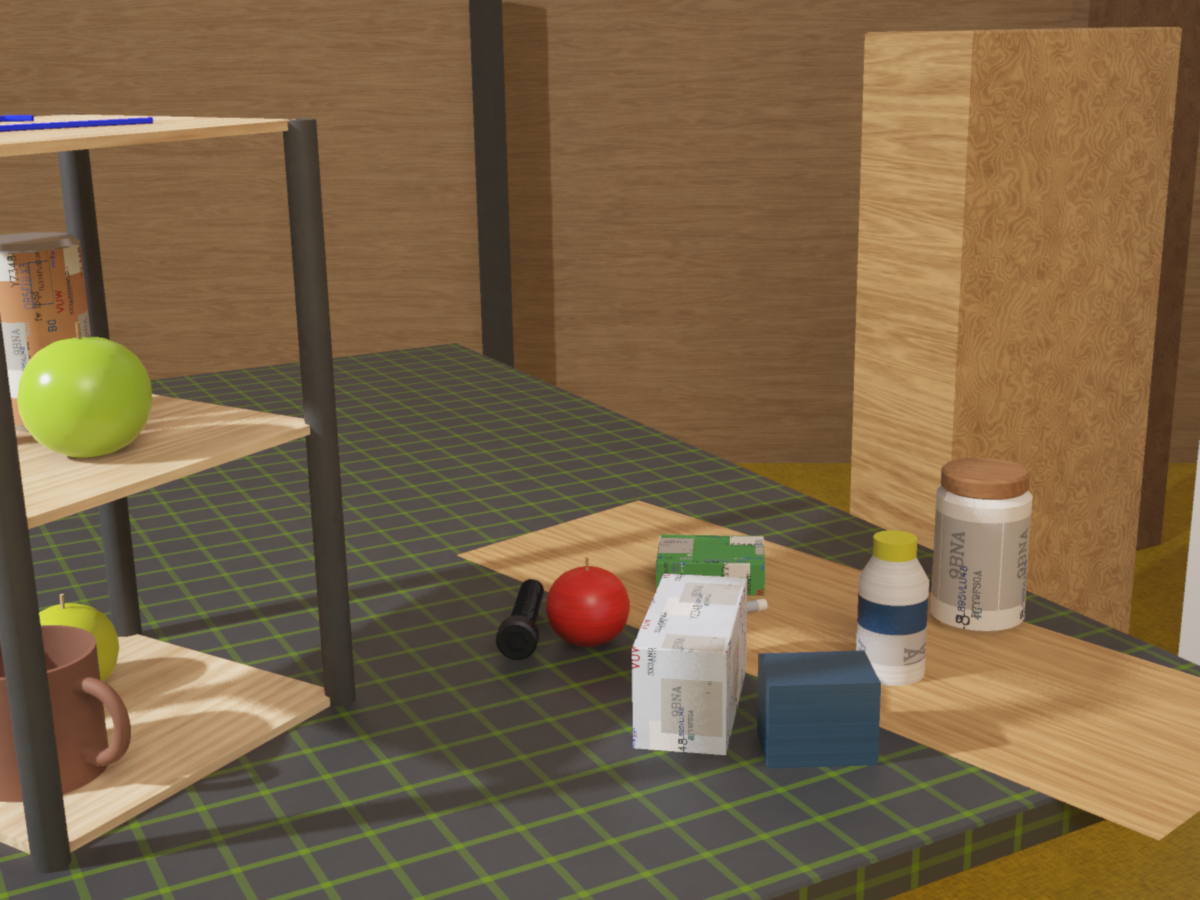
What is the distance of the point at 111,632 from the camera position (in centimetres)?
102.2

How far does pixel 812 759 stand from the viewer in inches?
36.21

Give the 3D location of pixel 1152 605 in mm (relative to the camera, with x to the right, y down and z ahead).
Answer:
(1233, 347, 3279)

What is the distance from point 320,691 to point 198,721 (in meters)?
0.086

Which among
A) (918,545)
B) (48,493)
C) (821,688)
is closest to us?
(48,493)

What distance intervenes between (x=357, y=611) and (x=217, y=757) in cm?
26.2

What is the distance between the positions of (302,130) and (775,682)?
1.477 feet

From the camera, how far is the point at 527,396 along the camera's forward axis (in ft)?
6.144

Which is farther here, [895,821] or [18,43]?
[18,43]

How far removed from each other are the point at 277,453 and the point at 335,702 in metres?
0.668

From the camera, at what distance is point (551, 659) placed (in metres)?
1.086

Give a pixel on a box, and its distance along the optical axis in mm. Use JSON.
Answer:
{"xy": [690, 664], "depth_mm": 924}

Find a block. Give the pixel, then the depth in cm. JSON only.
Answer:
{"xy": [818, 709], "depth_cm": 91.0}

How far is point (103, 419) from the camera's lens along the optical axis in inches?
34.08

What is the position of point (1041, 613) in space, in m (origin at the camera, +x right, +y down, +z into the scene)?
(0.347, 0.129, 1.155)

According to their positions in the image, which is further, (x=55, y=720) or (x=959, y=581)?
(x=959, y=581)

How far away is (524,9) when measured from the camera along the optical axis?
408.7 centimetres

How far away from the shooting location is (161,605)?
1.203 meters

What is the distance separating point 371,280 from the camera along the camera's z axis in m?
4.322
